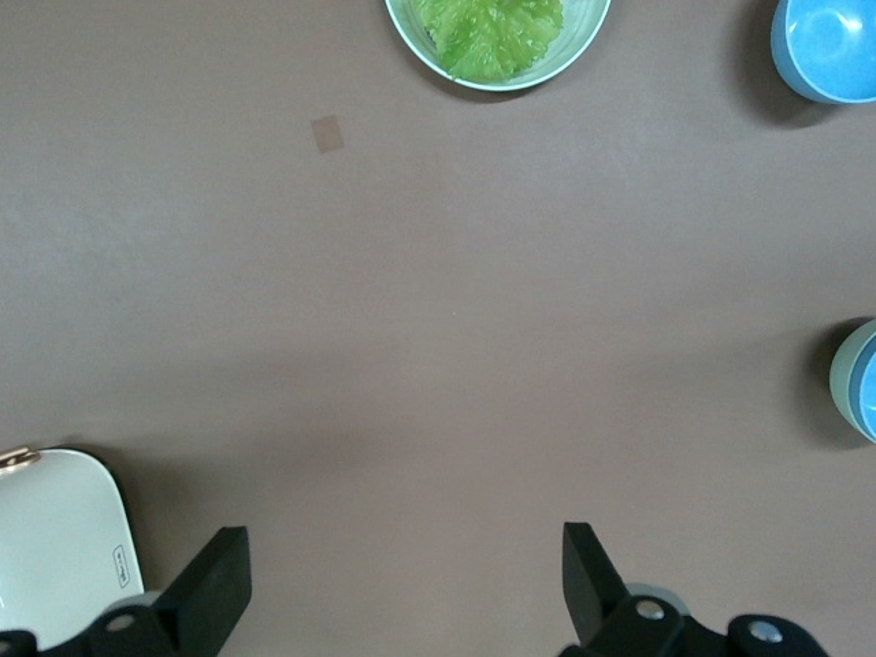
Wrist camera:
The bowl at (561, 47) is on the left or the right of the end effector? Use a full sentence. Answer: The bowl at (561, 47) is positioned to the gripper's right.
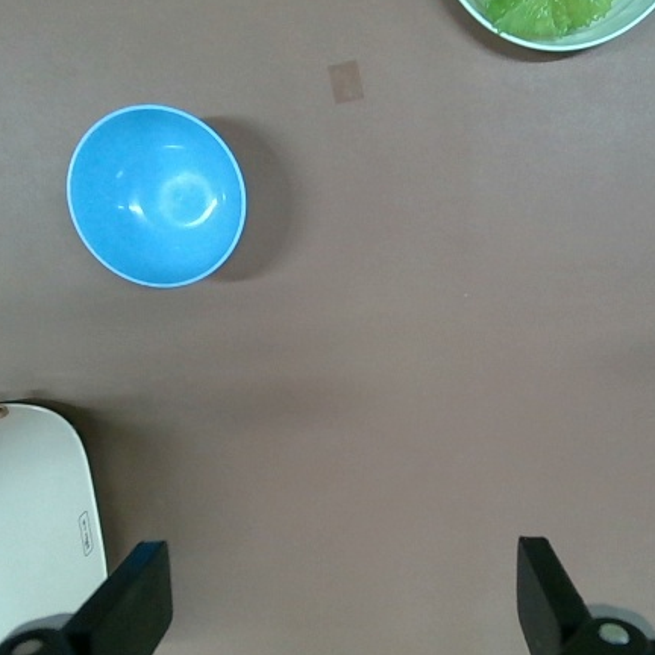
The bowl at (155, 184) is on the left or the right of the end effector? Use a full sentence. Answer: The bowl at (155, 184) is positioned to the gripper's left.
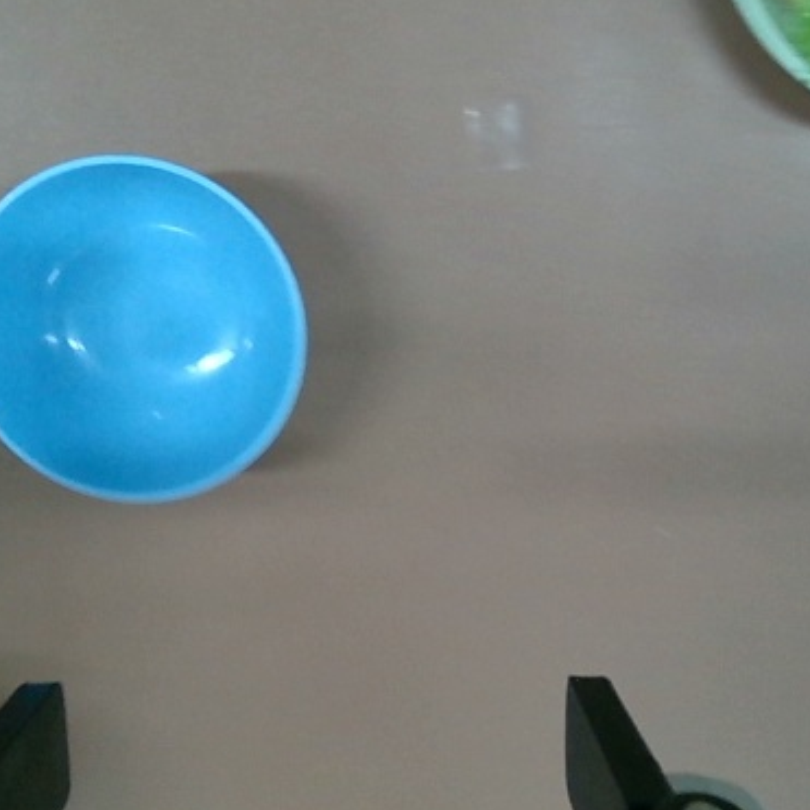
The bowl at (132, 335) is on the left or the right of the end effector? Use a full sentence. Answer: The bowl at (132, 335) is positioned to the gripper's left.
